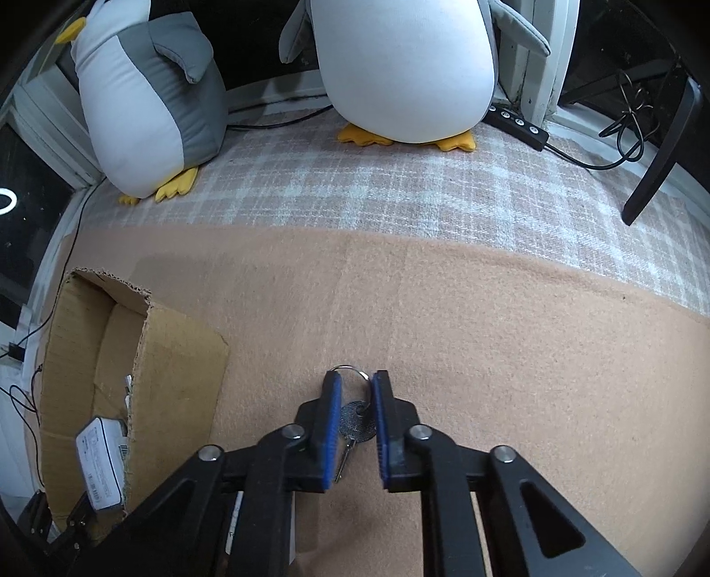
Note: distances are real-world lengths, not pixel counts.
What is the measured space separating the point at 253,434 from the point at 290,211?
14.2cm

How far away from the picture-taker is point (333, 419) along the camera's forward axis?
0.289 feet

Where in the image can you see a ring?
[367, 378]

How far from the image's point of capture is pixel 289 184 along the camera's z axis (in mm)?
185

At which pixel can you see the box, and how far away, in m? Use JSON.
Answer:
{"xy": [178, 355], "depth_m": 0.100}

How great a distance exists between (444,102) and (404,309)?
0.131 m

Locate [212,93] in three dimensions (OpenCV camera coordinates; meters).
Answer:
(-0.137, -0.206, 0.174)

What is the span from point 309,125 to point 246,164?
0.222 feet

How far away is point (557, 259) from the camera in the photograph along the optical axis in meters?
0.133

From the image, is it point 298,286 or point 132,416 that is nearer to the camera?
point 132,416

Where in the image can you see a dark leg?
(665, 162)

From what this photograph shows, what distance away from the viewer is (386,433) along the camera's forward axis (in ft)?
0.264

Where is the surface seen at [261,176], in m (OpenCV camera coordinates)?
(-0.077, -0.107, 0.195)

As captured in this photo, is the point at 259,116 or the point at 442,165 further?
the point at 259,116

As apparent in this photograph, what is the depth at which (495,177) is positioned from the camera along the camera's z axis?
15.8 centimetres

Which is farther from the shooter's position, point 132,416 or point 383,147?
point 383,147

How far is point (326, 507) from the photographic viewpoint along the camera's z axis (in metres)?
0.112

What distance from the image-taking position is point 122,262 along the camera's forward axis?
0.659 feet

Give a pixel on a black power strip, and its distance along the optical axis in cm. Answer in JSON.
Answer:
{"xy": [519, 124], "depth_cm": 16.0}

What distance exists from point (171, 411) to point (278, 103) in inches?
12.02

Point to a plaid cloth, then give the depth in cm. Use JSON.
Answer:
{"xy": [400, 195], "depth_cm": 16.5}

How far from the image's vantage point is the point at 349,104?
148mm
